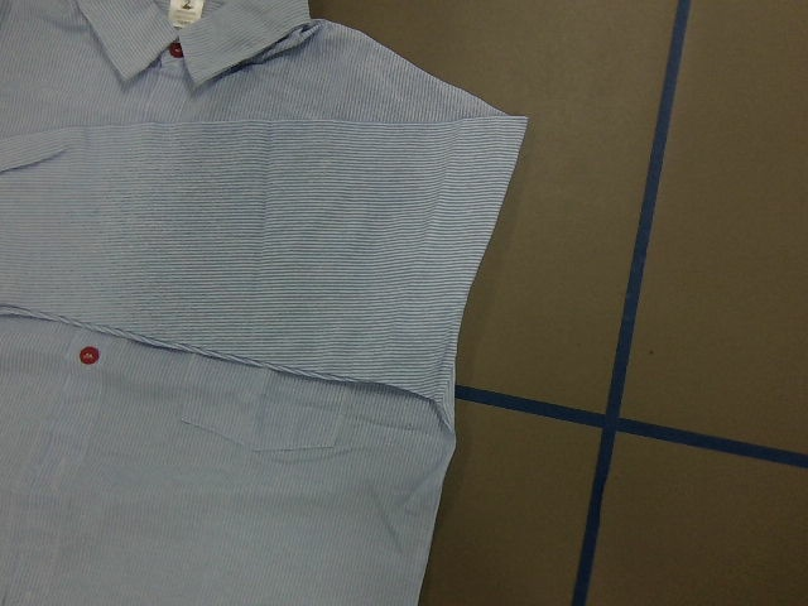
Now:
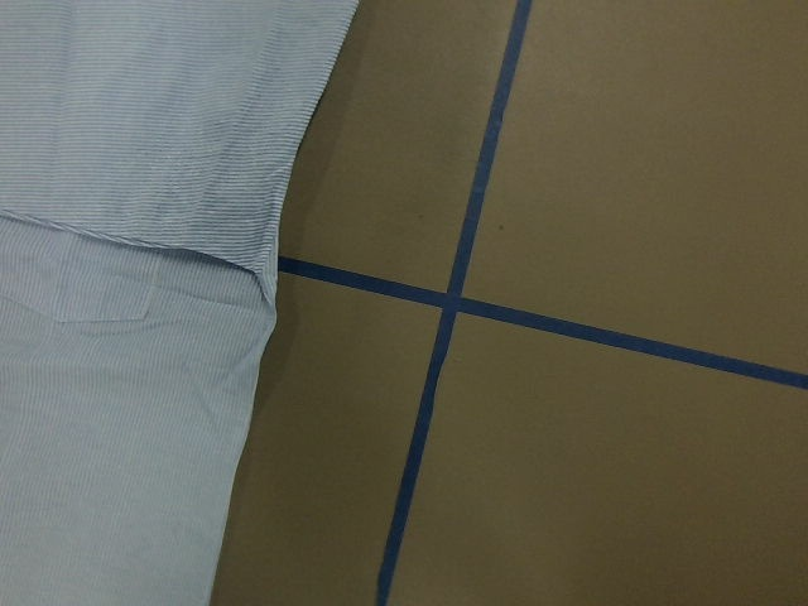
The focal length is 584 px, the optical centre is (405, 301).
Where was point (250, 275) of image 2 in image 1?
[429, 403]
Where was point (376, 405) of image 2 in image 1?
[547, 523]
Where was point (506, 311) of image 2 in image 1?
[661, 430]
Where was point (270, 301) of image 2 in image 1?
[450, 426]
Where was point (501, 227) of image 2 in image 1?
[651, 353]
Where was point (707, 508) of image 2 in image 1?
out of view
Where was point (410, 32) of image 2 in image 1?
[560, 184]
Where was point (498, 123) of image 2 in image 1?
[641, 260]
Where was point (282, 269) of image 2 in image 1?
[458, 396]
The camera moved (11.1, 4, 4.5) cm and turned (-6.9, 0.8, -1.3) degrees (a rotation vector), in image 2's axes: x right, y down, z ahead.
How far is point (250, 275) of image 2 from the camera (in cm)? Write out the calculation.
In image 1: (429, 403)
Lens distortion: small
Corrected for the turn = (429, 403) rotated by (6.9, -0.8, 1.3) degrees = (419, 332)
Disparity in x = 419 - 250 = 169 px
Pixels from centre = 419 - 405 = 14 px
Depth = (focal length * move right - pixels from centre * move ahead) / disparity = (584 * 11.1 - 14 * 4.5) / 169 = (6482.4 - 63) / 169 = 6419.4 / 169 = 38.0 cm
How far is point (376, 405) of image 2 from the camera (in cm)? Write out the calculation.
In image 1: (547, 523)
Lens distortion: small
Corrected for the turn = (547, 523) rotated by (6.9, -0.8, 1.3) degrees = (529, 448)
Disparity in x = 529 - 376 = 153 px
Pixels from centre = 529 - 405 = 124 px
Depth = (focal length * move right - pixels from centre * move ahead) / disparity = (584 * 11.1 - 124 * 4.5) / 153 = (6482.4 - 558) / 153 = 5924.4 / 153 = 38.7 cm
